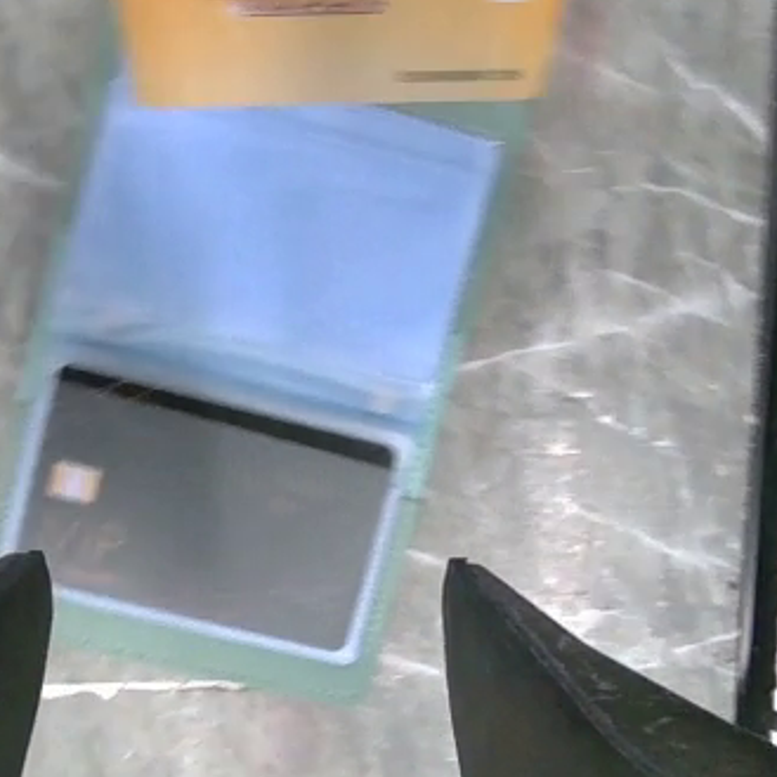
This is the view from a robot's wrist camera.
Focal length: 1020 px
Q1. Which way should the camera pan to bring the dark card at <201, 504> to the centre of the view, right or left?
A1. left

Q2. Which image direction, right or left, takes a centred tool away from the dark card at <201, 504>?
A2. right

